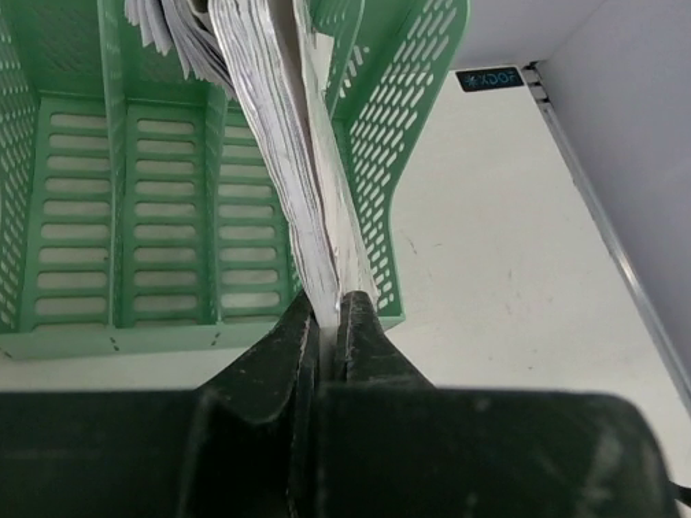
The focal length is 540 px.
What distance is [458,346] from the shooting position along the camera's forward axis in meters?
0.58

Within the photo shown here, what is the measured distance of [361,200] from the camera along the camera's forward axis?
56.9cm

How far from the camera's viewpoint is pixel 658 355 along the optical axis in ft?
2.19

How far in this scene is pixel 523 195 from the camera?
686 mm

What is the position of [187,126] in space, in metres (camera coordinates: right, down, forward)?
(-0.167, -0.140, 0.566)

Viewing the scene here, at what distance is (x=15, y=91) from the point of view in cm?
43.5

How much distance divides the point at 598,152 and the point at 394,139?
414 millimetres

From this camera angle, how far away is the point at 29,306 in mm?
467

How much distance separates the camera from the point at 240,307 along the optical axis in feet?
1.72

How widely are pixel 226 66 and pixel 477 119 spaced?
63.7cm

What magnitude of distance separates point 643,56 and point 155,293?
0.65 metres

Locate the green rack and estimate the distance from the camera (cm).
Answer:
(67, 195), 50.7 cm

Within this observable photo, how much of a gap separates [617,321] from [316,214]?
0.65 meters

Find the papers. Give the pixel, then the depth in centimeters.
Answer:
[237,71], 11.4 centimeters

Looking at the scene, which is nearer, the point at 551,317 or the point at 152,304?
the point at 152,304

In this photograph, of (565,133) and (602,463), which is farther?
(565,133)

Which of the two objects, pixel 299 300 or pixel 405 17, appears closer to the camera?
pixel 299 300

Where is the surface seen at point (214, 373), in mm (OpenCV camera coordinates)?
(-120, 105, 500)

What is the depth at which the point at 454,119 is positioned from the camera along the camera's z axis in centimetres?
69.2
